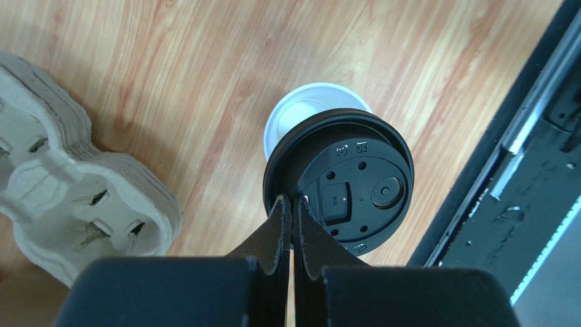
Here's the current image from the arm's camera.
I need to know: is pixel [86, 99] over 50 centimetres from the camera?
=> No.
I need to know: is pixel [199, 150] over 70 centimetres from the camera?
=> No.
I need to know: is pixel [40, 292] over 10 centimetres from the camera?
=> Yes.
